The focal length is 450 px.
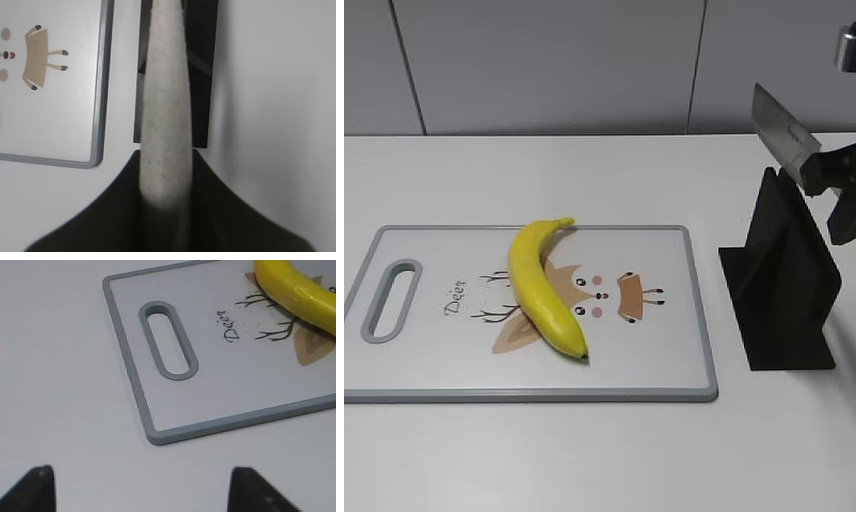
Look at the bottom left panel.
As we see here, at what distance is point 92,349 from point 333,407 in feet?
0.763

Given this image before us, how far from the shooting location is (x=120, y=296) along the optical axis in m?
0.495

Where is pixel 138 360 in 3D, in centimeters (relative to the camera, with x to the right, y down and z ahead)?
(-2.9, -2.5, 43.8)

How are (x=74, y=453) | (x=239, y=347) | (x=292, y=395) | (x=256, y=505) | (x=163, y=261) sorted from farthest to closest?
(x=163, y=261) > (x=239, y=347) > (x=292, y=395) > (x=74, y=453) > (x=256, y=505)

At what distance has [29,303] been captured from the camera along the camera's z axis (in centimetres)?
49.3

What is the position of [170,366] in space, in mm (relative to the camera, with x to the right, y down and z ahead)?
(3, -19, 440)

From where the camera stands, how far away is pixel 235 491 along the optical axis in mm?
112

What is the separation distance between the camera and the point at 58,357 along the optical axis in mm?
445

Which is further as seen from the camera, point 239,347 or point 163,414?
point 239,347

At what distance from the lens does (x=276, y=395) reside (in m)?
0.417

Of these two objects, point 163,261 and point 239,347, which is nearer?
point 239,347

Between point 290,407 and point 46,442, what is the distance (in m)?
0.214

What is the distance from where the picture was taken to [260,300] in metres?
0.494

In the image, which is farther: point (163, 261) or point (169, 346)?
point (163, 261)

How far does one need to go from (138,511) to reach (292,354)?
0.700 ft

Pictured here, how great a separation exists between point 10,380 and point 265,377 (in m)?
0.240

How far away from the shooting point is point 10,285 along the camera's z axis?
511 millimetres

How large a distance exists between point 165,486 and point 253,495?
0.269 m

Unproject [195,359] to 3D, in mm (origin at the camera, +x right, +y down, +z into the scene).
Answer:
(27, -25, 439)

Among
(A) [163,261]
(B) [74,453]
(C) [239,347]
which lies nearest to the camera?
(B) [74,453]

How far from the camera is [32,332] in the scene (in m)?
0.465

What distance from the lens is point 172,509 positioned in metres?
0.353

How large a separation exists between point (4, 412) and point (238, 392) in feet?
0.698
